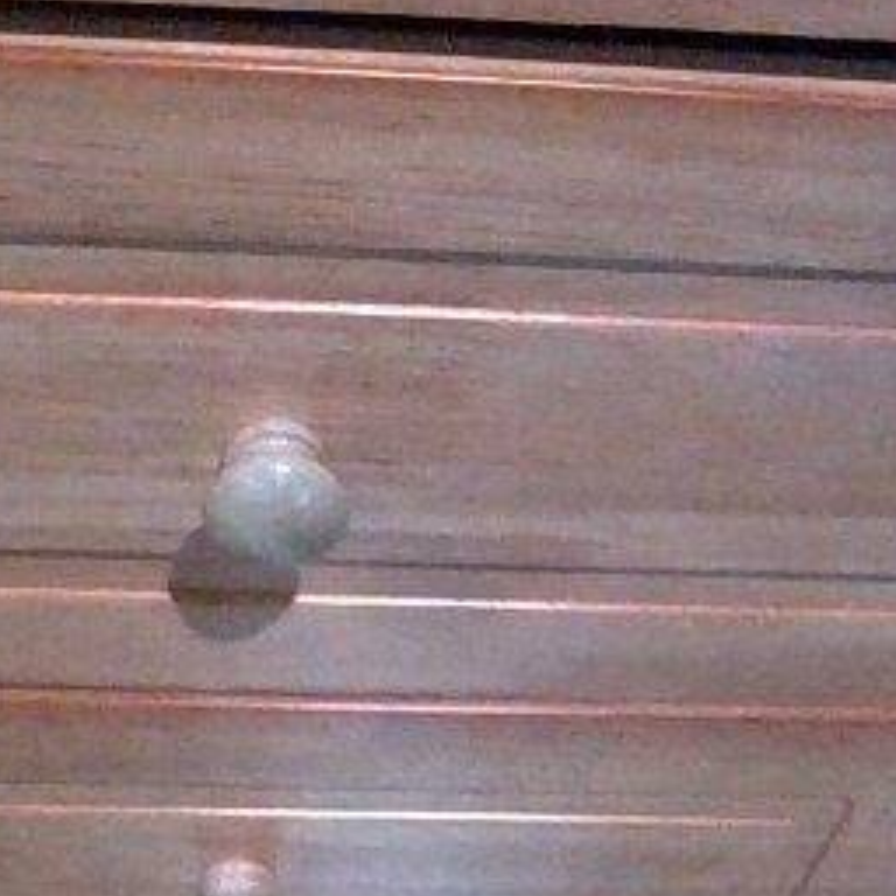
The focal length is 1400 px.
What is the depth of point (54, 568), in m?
0.270
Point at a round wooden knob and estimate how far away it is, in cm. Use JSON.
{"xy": [278, 509], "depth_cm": 23.5}
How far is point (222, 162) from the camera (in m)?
0.206
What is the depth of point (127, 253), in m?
0.218
